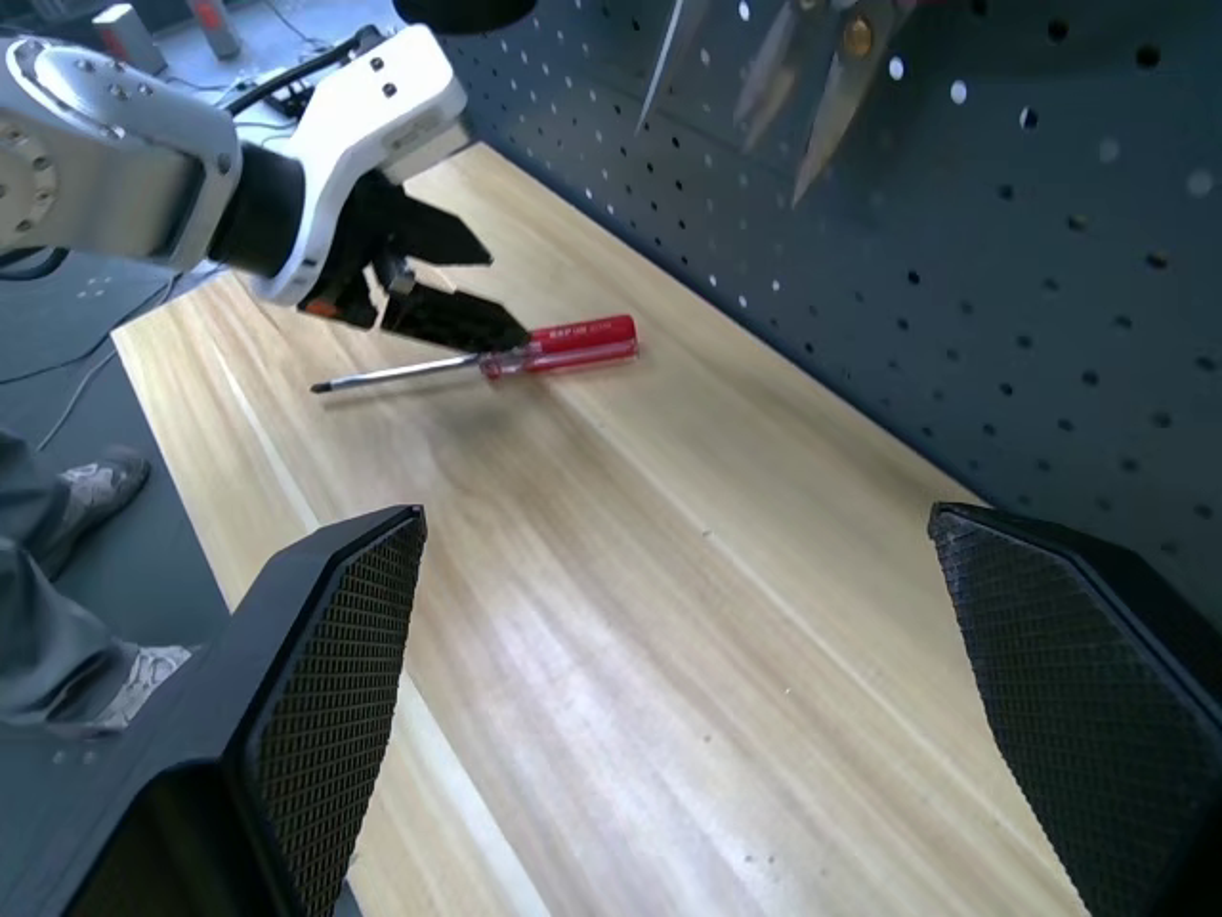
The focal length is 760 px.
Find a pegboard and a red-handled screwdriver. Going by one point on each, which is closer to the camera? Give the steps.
Pegboard: at (995, 272), depth: about 24.6 cm
Red-handled screwdriver: at (592, 342), depth: about 40.0 cm
Depths: 24.6 < 40.0
Closer to the camera: pegboard
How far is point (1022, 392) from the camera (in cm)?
26.6
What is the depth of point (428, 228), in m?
0.329
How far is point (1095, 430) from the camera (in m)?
0.249
